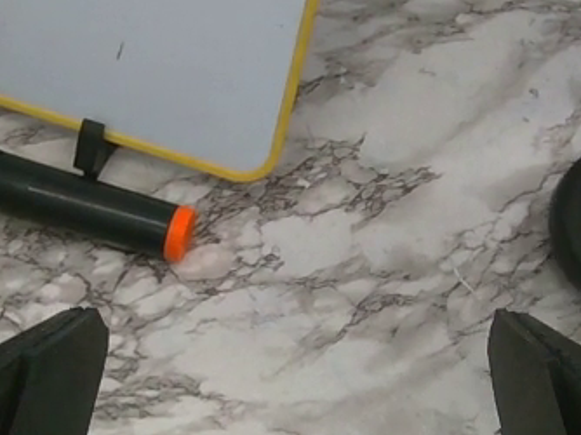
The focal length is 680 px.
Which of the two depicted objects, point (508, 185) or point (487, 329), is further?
point (508, 185)

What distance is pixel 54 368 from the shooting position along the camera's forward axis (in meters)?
0.122

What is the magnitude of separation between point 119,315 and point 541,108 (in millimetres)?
321

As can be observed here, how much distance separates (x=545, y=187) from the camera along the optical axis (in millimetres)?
455

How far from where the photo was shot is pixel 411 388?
39.3 centimetres

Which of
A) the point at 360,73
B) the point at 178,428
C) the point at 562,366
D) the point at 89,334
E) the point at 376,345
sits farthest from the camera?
the point at 360,73

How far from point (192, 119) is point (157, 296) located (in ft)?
0.350

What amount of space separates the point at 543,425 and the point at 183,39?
0.323 metres

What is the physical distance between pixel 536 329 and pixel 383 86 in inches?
14.85

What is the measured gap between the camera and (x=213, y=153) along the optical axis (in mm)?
412

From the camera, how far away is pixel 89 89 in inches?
16.24

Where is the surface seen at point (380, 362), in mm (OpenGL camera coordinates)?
(53, -86, -399)

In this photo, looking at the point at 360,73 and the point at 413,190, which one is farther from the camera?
the point at 360,73

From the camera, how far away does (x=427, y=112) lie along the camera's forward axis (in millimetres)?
475

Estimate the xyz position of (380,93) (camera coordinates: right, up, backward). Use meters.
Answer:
(0.063, 0.087, -0.480)

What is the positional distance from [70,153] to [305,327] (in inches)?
7.36

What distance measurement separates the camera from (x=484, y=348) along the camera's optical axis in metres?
0.406

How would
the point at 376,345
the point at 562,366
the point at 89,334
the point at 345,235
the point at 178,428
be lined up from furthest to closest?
the point at 345,235, the point at 376,345, the point at 178,428, the point at 89,334, the point at 562,366

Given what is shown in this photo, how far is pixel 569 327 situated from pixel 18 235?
34.4cm

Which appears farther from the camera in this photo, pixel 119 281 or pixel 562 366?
pixel 119 281

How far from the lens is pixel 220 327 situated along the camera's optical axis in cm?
40.3

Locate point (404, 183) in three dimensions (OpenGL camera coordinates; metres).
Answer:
(0.076, 0.022, -0.450)

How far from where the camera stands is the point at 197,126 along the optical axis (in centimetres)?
40.7
